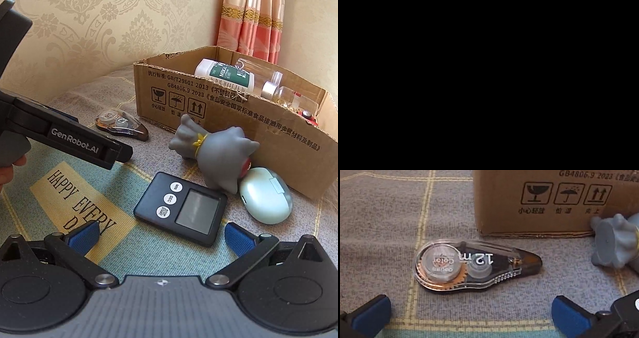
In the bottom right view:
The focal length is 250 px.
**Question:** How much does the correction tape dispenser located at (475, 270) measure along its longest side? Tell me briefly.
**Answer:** Looks like 8.8 centimeters.

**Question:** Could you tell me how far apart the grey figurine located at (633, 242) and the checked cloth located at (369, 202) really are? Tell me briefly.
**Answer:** Straight line: 21.2 centimeters.

